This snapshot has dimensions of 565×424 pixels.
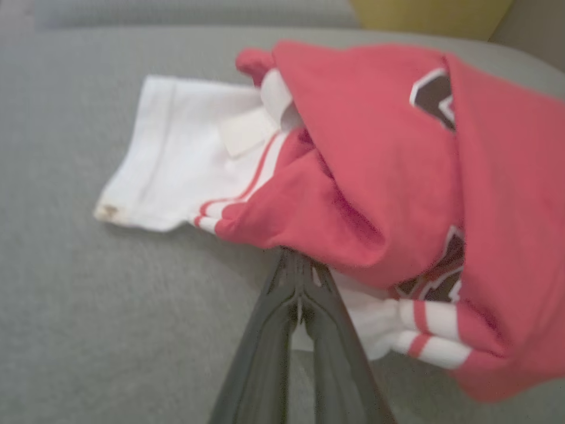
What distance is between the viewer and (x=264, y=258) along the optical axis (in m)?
0.140

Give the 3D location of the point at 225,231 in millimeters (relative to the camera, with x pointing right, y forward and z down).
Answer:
(-23, 119, 8)

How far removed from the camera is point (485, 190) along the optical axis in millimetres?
96

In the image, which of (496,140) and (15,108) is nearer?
(496,140)

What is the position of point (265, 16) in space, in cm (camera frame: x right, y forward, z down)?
(-2.8, 48.7, -32.5)

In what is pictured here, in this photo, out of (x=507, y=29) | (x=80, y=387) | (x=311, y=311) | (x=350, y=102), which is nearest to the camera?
(x=311, y=311)

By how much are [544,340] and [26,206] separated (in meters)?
0.215

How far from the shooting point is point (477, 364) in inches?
3.24

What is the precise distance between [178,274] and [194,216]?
0.027 metres

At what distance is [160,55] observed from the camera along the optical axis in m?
0.237

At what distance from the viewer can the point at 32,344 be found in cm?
10.6

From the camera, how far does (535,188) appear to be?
99mm

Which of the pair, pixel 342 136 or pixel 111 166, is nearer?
pixel 342 136

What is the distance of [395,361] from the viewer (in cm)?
12.5

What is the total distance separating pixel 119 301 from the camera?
0.391ft

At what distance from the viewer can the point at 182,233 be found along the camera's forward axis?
141 mm

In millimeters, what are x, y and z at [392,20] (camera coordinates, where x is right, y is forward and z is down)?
(223, 575, -388)

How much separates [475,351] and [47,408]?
14.5 cm

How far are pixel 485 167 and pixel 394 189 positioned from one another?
3.7cm

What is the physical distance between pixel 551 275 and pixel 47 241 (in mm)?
195

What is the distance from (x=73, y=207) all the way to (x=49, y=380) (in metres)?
0.075

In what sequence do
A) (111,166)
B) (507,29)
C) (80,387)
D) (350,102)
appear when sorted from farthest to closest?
(507,29) → (111,166) → (350,102) → (80,387)

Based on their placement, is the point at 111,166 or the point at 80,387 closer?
the point at 80,387
